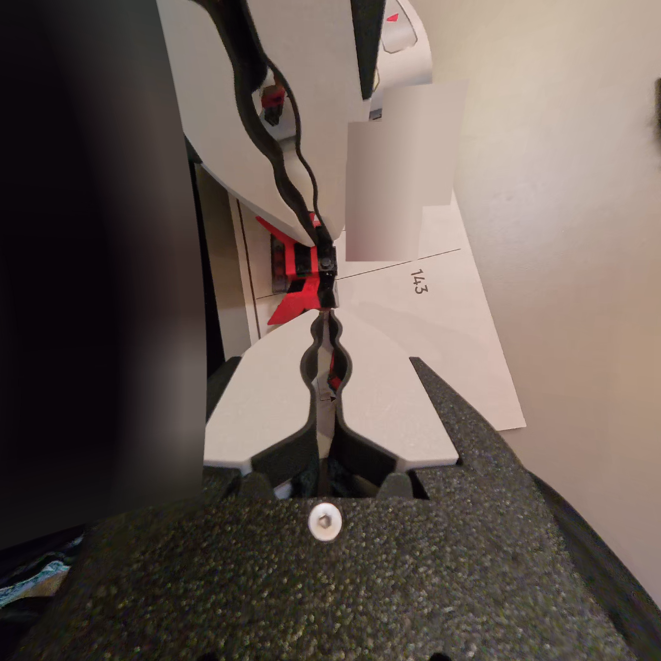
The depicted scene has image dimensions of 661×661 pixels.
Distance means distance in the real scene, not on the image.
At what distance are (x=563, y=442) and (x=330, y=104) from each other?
0.17 m

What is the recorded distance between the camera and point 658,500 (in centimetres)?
11.6

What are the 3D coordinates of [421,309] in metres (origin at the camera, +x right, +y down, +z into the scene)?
(0.047, -0.011, 0.144)

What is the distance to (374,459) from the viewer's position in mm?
68

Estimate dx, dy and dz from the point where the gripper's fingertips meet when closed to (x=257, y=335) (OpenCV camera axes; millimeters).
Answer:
(-40, 11, 14)

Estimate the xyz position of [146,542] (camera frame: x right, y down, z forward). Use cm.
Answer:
(-3.3, 3.8, 5.0)

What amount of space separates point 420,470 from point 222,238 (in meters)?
0.16

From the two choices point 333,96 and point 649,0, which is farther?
point 649,0

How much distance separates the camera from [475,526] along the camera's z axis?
0.05 meters

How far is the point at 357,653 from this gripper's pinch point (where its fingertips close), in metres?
0.12

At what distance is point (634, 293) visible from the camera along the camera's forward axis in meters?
0.13

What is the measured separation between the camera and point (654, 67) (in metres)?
0.14

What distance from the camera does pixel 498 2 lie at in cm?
16.0

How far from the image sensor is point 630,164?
0.447 ft

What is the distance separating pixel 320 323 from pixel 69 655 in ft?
0.32

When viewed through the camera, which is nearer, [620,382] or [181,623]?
[181,623]

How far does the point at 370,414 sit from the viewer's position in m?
0.07

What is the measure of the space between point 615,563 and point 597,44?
246 millimetres

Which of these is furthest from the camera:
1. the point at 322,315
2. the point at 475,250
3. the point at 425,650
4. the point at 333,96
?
the point at 475,250

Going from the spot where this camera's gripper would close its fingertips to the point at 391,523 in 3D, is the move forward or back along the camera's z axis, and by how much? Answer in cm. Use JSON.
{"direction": "back", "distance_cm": 9.5}

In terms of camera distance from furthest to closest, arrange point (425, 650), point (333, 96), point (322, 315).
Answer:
point (322, 315) → point (333, 96) → point (425, 650)

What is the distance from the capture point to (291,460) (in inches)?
2.78

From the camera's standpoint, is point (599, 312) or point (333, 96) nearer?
point (333, 96)

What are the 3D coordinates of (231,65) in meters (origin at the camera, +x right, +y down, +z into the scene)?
(-0.029, -0.079, 0.082)

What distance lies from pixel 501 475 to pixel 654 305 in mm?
134

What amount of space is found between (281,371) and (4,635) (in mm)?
330

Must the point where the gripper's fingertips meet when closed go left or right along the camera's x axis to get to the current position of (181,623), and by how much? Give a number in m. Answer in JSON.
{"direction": "left", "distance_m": 0.019}
